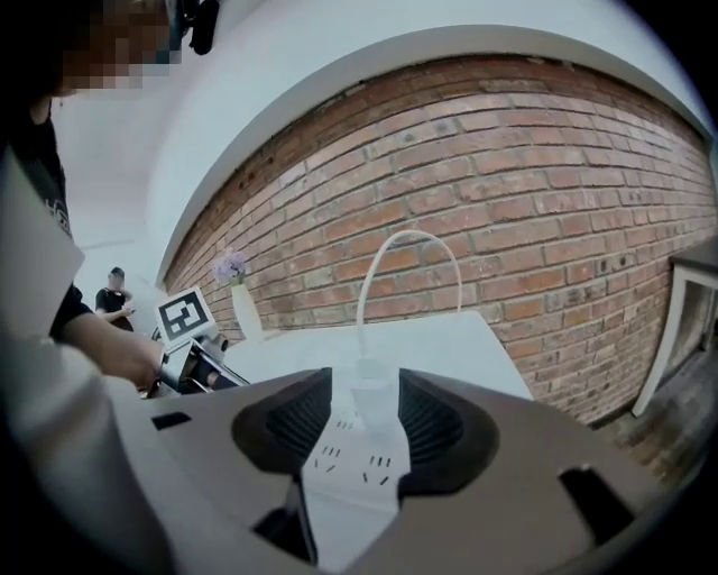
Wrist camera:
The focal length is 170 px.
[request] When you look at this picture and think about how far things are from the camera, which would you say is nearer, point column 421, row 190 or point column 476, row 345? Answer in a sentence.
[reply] Comparing how far point column 421, row 190 and point column 476, row 345 are from the camera, the nearer is point column 476, row 345.
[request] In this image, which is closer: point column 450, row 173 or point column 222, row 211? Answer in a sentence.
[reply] Out of point column 450, row 173 and point column 222, row 211, closest to the camera is point column 450, row 173.
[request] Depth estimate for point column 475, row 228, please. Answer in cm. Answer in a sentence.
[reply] In camera coordinates, point column 475, row 228 has a depth of 33.7 cm.
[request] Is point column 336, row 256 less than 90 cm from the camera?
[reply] yep
